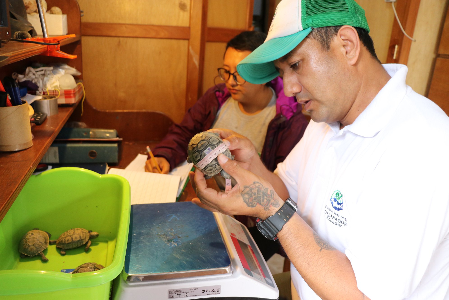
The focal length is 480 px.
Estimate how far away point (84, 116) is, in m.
1.669
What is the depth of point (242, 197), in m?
0.945
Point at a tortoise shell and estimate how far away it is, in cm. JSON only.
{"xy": [204, 150], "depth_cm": 97.7}
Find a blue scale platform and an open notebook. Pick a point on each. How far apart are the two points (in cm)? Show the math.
Blue scale platform: pixel (173, 242), depth: about 96.3 cm
Open notebook: pixel (150, 186), depth: about 126.7 cm
Offset across the image: about 13.1 cm
Depth offset = 126.7 - 96.3 = 30.4 cm
Total distance = sqrt(offset across the image^2 + depth offset^2) = sqrt(13.1^2 + 30.4^2) = 33.1 cm
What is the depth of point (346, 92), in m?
0.938
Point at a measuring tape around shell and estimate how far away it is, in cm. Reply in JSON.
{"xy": [211, 158], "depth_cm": 95.6}
